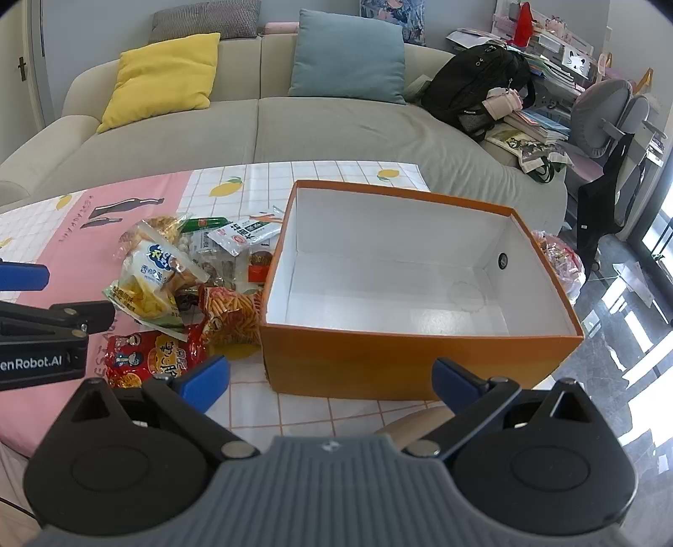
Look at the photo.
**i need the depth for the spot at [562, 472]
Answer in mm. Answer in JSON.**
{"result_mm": 40}

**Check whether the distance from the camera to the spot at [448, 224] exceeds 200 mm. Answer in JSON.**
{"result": true}

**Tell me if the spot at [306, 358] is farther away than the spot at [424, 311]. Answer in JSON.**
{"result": false}

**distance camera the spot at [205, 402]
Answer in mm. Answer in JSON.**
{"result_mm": 102}

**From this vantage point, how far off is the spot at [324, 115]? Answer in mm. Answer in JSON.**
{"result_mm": 857}

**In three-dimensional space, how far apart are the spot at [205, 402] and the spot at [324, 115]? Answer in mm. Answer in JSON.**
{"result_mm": 933}

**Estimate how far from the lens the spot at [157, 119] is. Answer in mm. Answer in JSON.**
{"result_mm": 827}

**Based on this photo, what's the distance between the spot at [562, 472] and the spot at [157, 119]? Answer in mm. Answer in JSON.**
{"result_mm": 1157}

